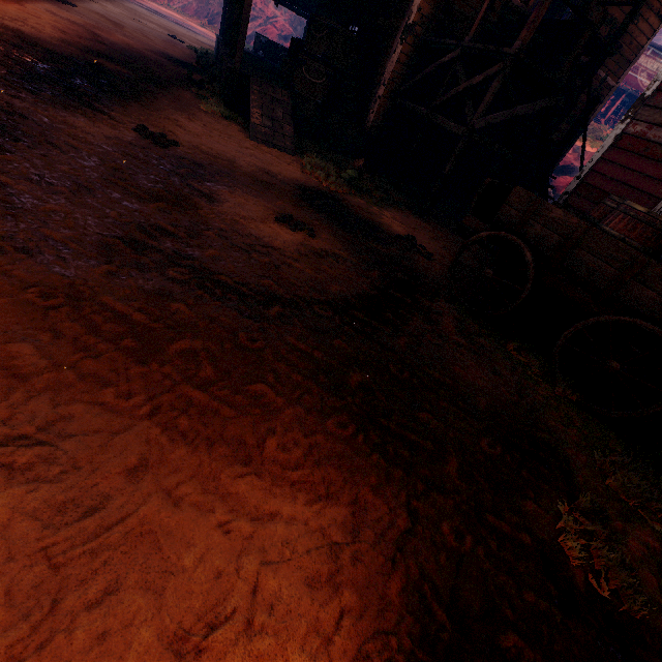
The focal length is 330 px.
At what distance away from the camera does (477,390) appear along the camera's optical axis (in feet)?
11.2

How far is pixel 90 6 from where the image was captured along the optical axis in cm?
1414

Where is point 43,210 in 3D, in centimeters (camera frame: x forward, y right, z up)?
(293, -254, 107)

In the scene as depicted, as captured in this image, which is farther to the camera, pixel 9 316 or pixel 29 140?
pixel 29 140

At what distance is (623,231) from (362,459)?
3.91 meters

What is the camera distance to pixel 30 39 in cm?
686

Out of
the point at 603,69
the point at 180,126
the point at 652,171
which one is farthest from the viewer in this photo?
the point at 603,69

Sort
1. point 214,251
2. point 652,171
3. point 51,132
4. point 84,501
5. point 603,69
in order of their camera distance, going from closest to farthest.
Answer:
1. point 84,501
2. point 214,251
3. point 51,132
4. point 652,171
5. point 603,69

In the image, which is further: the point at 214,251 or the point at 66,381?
the point at 214,251

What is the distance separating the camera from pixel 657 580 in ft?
7.91

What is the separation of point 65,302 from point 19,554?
158 centimetres

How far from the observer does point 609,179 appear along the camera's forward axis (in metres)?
5.83

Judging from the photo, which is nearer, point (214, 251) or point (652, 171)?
point (214, 251)

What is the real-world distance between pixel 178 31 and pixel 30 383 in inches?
1130

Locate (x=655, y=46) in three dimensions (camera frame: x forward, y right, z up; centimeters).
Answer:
(3081, 3019, 2653)

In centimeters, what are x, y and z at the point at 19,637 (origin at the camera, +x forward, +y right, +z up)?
(114, -107, -106)

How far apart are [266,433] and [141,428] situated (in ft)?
2.31

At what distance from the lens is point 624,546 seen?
255 cm

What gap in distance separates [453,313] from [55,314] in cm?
425

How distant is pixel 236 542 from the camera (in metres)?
1.61

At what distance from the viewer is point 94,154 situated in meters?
4.08

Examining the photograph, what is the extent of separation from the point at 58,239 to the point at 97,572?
255 cm

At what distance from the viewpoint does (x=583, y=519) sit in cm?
254
